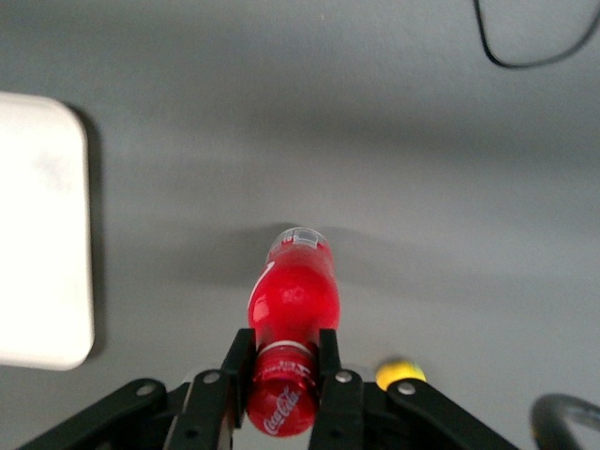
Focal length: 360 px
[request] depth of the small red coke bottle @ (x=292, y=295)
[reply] 16.3 cm
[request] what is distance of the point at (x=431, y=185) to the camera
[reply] 33.0 cm
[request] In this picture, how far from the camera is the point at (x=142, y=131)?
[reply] 32.0 cm
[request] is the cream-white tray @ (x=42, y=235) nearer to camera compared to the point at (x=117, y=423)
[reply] No
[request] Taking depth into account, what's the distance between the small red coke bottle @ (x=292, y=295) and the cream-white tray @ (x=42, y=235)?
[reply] 30.3 cm
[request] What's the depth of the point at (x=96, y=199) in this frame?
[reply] 33.5 cm
